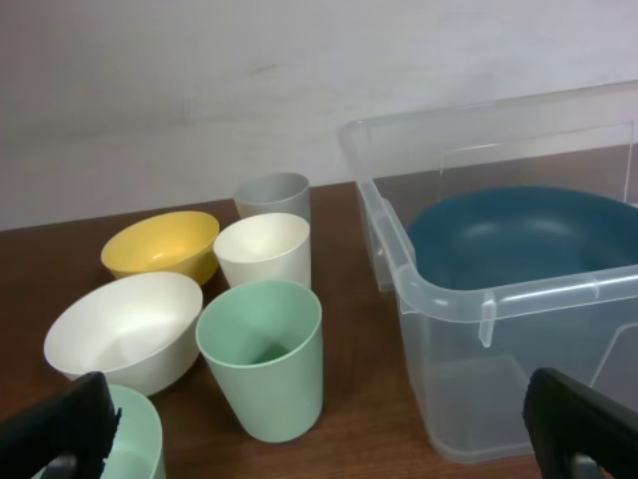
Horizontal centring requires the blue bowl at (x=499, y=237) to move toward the left.
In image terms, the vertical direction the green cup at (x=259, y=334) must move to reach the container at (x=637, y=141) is up.
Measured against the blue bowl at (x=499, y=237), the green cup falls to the left in the image.
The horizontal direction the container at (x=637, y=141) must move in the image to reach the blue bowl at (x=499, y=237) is left.
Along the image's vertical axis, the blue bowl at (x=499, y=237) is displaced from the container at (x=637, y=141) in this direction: down.
